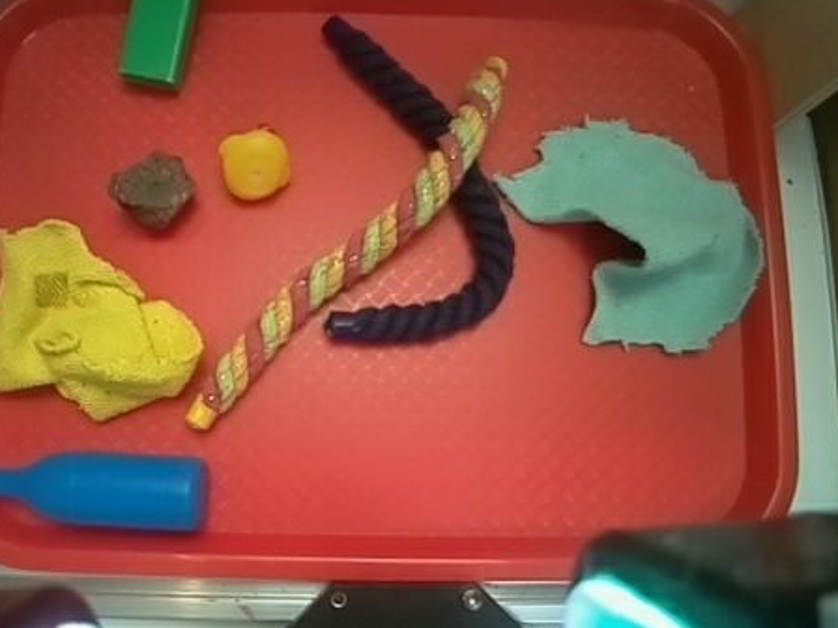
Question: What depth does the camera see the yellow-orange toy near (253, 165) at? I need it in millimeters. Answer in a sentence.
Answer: The yellow-orange toy near (253, 165) appears at a camera distance of 275 millimeters.

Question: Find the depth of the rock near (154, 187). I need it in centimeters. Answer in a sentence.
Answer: The camera sees the rock near (154, 187) at a depth of 27.4 centimeters.

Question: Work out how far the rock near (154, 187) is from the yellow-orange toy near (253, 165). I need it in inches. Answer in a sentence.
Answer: The distance separating the rock near (154, 187) and the yellow-orange toy near (253, 165) is roughly 1.8 inches.

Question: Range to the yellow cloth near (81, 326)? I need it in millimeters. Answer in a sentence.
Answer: In camera coordinates, the yellow cloth near (81, 326) has a depth of 258 millimeters.

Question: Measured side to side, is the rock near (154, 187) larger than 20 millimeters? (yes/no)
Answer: Yes.

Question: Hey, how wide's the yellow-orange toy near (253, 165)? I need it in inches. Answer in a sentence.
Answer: Side to side, the width of the yellow-orange toy near (253, 165) is about 1.2 inches.

